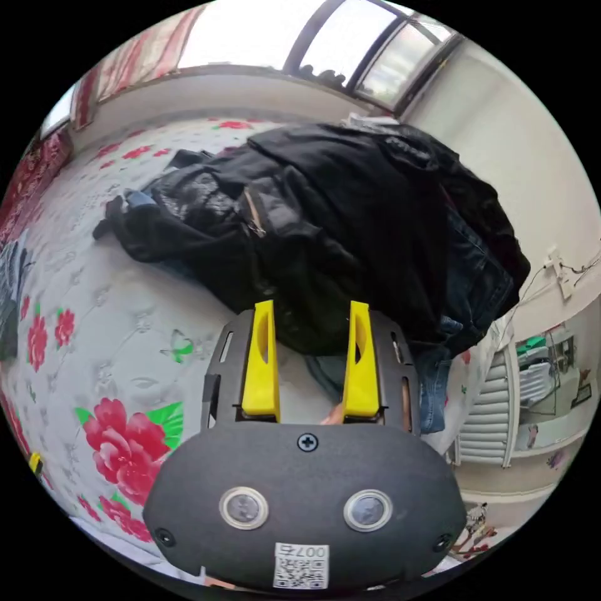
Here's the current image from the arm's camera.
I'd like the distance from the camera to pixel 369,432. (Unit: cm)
4.4 centimetres

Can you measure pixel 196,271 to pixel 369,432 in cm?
31.9 centimetres

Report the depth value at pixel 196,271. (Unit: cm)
26.7 centimetres

